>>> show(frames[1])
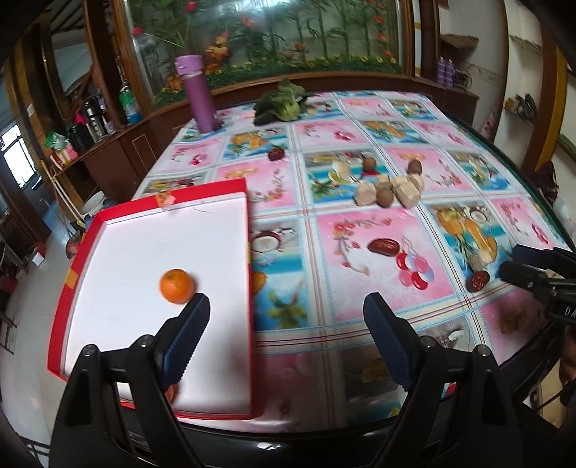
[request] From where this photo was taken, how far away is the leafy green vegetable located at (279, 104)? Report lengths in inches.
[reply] 16.6in
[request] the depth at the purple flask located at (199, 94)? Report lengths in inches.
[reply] 16.7in
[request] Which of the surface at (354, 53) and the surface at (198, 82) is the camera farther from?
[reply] The surface at (354, 53)
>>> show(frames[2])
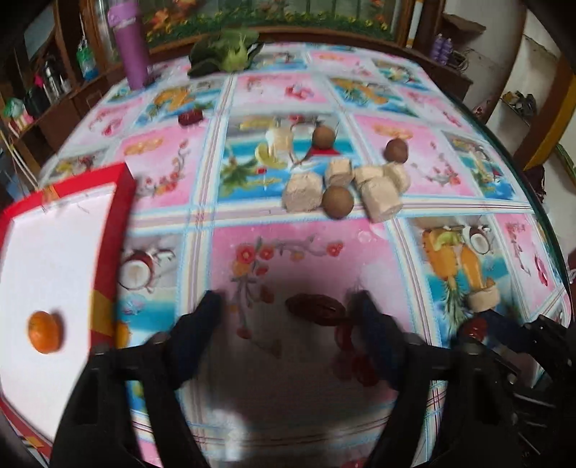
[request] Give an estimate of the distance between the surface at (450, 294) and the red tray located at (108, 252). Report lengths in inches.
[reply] 9.5in
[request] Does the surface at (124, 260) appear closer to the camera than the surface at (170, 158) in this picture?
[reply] Yes
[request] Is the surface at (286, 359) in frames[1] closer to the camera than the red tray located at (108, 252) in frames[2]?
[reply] No
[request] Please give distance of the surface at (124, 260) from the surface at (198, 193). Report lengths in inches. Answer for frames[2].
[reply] 3.1in
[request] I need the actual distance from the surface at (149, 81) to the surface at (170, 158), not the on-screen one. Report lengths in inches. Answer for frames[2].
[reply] 12.5in
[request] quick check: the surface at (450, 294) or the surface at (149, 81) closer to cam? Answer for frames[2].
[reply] The surface at (450, 294)
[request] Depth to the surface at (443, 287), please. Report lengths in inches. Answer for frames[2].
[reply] 5.0in
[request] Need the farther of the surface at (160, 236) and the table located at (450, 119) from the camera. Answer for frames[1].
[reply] The table located at (450, 119)
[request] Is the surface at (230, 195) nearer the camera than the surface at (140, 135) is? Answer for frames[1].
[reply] Yes
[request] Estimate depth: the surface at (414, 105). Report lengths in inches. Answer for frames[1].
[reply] 19.0in
